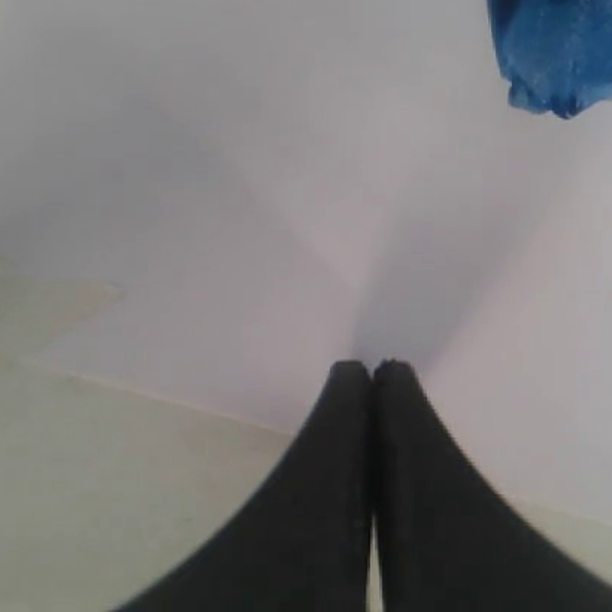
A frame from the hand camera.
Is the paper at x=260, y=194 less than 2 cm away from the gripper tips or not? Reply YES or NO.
NO.
